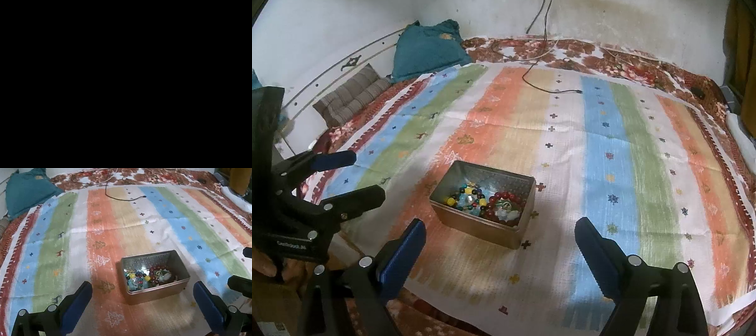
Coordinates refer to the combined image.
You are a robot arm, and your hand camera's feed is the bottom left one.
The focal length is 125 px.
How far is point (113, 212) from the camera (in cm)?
51.4
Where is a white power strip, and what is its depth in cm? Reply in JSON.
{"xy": [240, 201], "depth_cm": 79.0}
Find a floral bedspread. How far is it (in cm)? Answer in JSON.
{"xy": [160, 173], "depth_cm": 92.5}
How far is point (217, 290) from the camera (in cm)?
29.2
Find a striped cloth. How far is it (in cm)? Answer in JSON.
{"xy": [104, 227], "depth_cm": 43.9}
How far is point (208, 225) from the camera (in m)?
0.53
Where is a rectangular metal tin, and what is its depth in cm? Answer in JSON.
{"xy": [178, 286], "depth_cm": 25.6}
